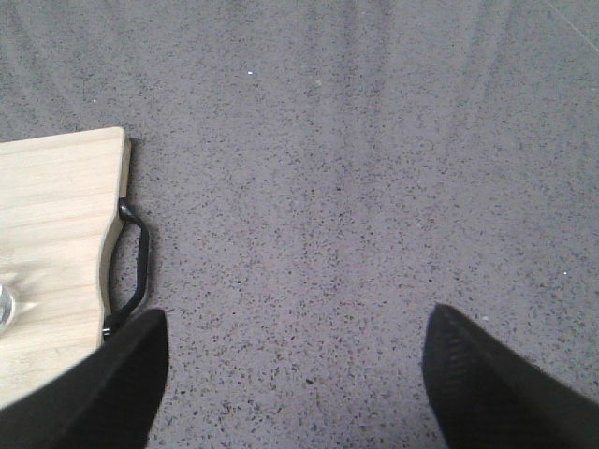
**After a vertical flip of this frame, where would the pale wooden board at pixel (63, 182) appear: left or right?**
Left

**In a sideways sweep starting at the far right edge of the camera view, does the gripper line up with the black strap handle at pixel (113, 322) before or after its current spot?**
After

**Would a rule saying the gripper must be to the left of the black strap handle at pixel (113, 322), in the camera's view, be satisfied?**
No

